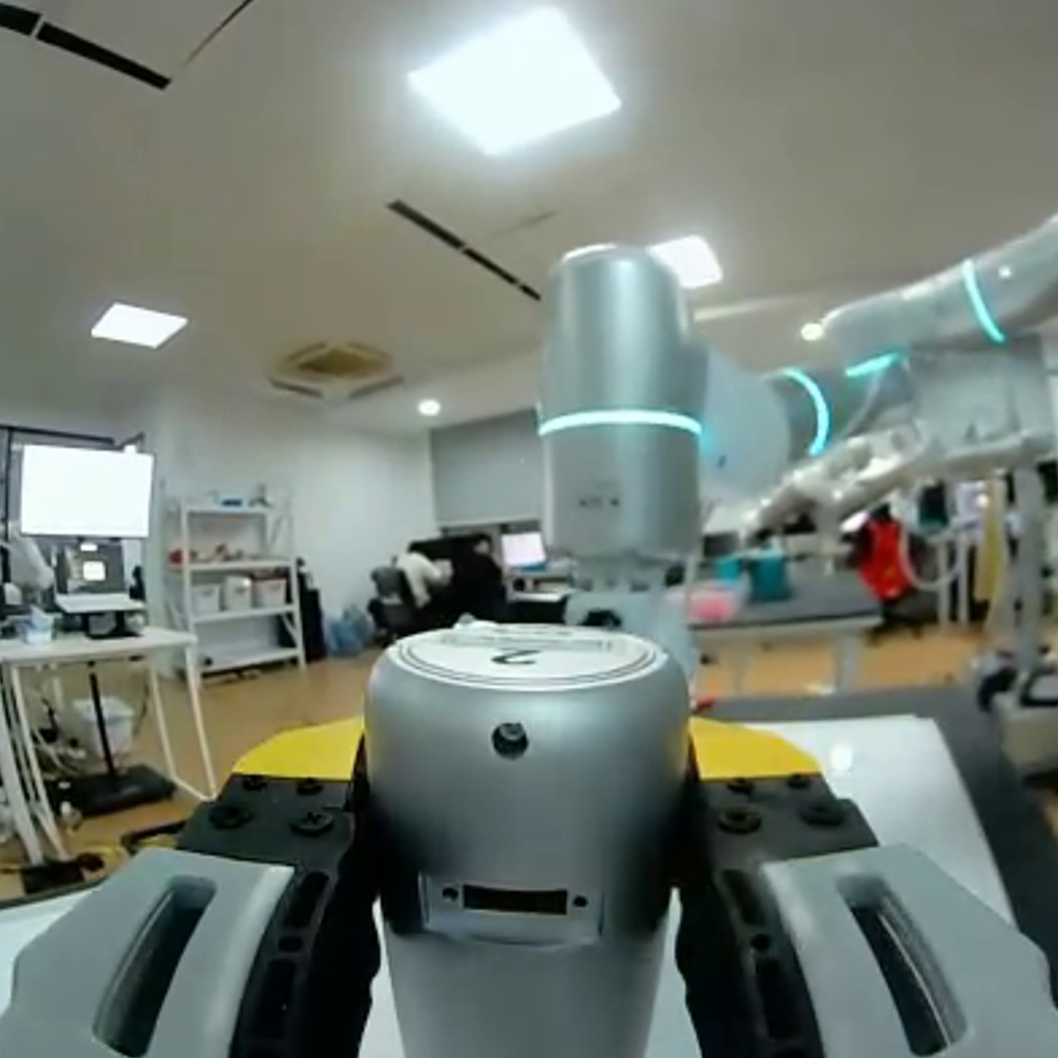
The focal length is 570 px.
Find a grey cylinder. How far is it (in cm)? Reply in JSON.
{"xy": [622, 363], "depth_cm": 31.4}
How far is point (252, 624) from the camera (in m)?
4.554
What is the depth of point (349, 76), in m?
1.601
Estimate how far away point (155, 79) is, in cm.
126.7
